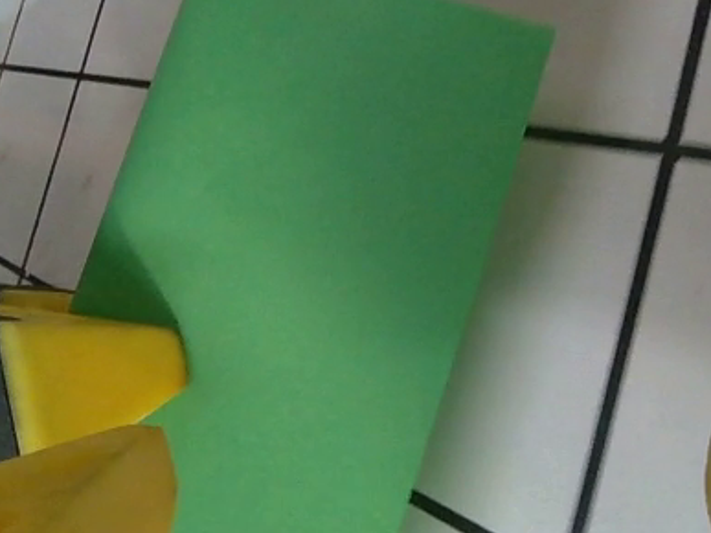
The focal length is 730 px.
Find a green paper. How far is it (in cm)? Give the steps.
Location: (300, 219)
Edge pixels: (94, 244), (452, 357)
Span in pixels = sqrt((452 - 94)^2 + (357 - 244)^2) = 375 px
Real span ≈ 9.4 cm
Depth = focal length * real span / span in pixels = 730 * 9.4 / 375 = 18.3 cm
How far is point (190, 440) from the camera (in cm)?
17.4
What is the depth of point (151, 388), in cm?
16.7
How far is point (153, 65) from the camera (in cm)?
31.8
